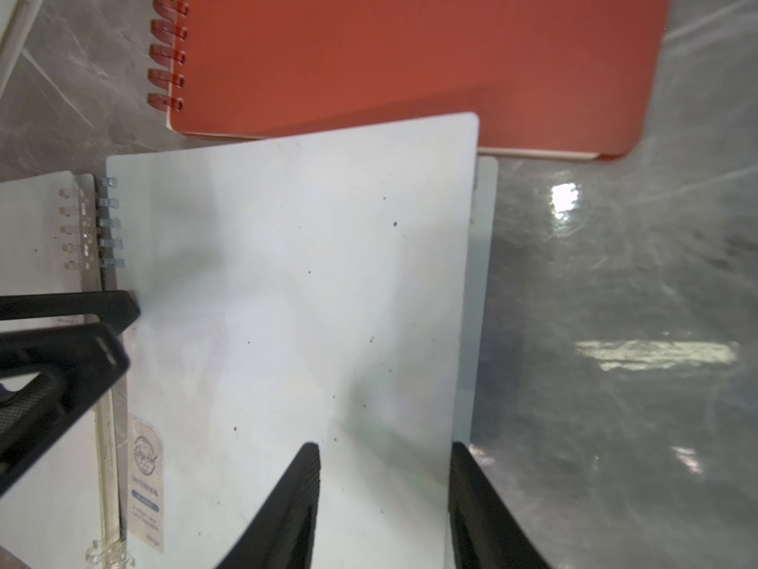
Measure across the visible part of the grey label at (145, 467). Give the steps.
Actual size: about 7.1 cm
Endpoints: (145, 422), (145, 544)
Size in the image = 544 - 422 = 122 px
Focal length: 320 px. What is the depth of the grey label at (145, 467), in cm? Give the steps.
Depth = focal length * actual size / size in the image = 320 * 7.1 / 122 = 18.6 cm
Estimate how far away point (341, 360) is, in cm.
12.1
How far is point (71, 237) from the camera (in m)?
0.19
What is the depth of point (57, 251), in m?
0.20
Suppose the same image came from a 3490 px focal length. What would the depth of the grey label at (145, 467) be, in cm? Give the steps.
Depth = focal length * actual size / size in the image = 3490 * 7.1 / 122 = 203.1 cm
